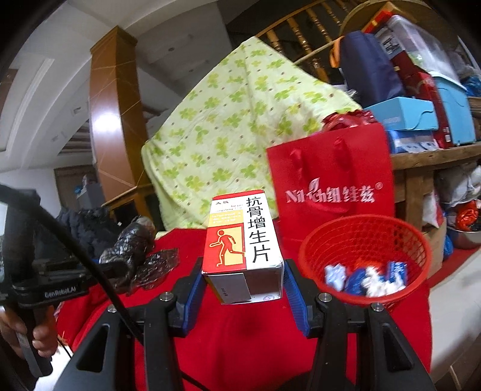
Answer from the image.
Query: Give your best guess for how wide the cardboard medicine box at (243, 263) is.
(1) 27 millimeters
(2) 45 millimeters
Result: (2) 45 millimeters
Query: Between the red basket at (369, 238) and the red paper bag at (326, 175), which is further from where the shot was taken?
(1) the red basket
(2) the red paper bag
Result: (2) the red paper bag
